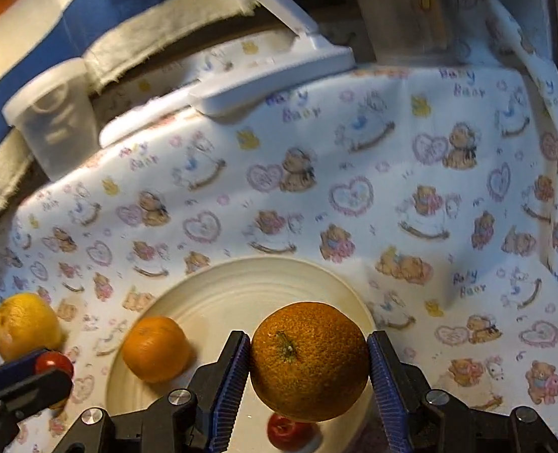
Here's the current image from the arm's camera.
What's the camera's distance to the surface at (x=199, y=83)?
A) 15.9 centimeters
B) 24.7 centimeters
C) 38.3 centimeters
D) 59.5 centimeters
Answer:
B
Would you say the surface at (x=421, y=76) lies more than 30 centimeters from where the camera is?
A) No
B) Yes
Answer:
A
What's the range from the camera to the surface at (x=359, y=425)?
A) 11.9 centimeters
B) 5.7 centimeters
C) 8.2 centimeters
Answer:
A
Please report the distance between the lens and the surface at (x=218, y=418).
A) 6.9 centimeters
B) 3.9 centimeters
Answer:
A
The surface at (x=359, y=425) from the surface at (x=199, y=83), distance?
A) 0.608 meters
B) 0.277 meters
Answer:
B
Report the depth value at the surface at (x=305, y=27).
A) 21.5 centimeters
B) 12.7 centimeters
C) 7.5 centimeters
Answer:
A
